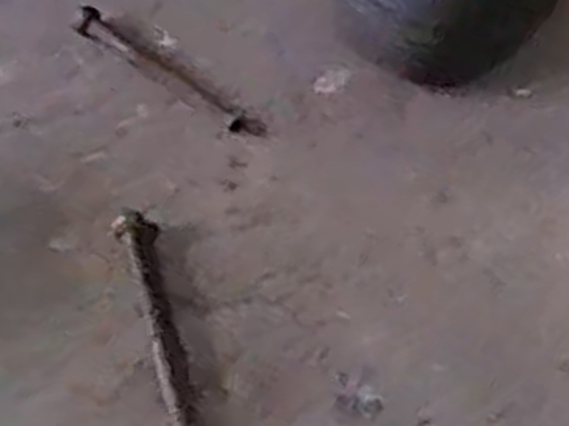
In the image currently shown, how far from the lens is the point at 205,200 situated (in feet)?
1.62

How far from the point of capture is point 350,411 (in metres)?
0.45

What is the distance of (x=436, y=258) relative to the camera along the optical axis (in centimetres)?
48.1

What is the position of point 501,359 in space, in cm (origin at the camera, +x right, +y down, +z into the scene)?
(9.0, 6.1, 46.4)

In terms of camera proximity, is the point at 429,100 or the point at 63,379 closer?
the point at 63,379

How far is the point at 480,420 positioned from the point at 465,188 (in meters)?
0.10

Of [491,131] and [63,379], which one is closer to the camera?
[63,379]

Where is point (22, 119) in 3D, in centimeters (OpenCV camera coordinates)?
(-12.1, -4.4, 50.8)

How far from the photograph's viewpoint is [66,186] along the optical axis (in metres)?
0.50

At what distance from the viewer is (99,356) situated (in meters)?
0.46

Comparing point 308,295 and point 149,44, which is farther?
point 149,44

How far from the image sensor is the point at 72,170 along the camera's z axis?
19.70 inches

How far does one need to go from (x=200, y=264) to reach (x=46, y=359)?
0.250 ft

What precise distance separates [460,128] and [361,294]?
9.6cm

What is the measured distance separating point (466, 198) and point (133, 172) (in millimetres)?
151

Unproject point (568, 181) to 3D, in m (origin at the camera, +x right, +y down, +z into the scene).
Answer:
(0.130, -0.015, 0.504)

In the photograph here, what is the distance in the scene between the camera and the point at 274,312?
1.557 feet

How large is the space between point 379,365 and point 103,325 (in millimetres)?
116

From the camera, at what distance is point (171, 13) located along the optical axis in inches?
21.24

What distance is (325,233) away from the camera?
1.609 ft

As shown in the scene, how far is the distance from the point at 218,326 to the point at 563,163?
0.18 metres
